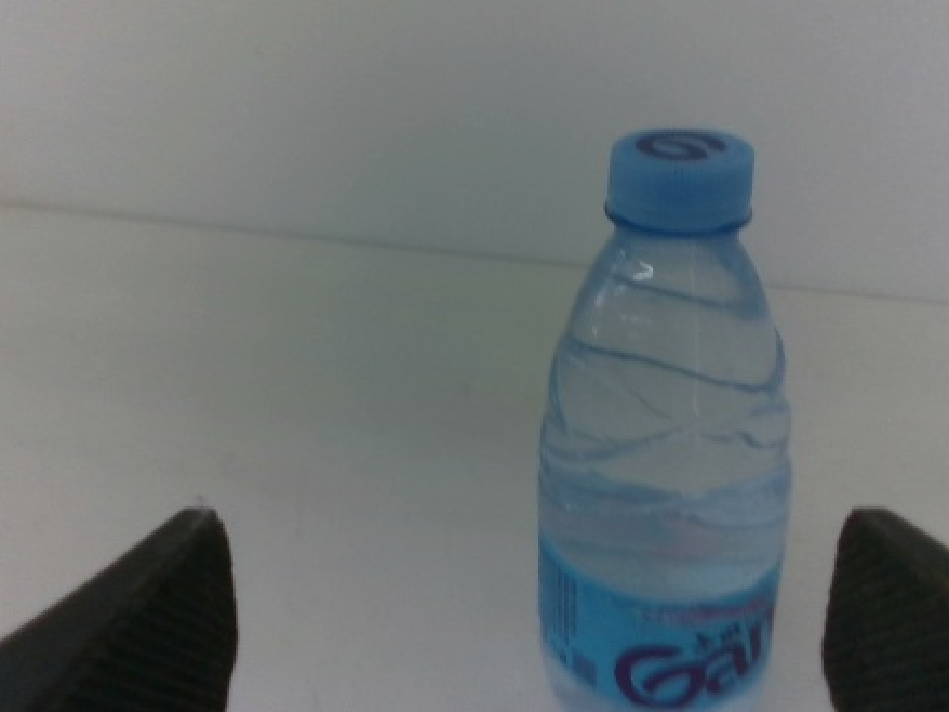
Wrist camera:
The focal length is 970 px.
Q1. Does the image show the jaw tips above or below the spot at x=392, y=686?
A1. In the image, the jaw tips are above the spot at x=392, y=686.

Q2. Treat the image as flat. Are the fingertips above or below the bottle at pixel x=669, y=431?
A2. In the image, the fingertips are below the bottle at pixel x=669, y=431.

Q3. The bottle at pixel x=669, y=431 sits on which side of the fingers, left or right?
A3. Right, I think.

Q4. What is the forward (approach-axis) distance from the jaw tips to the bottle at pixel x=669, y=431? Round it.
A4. 11 centimeters ahead.

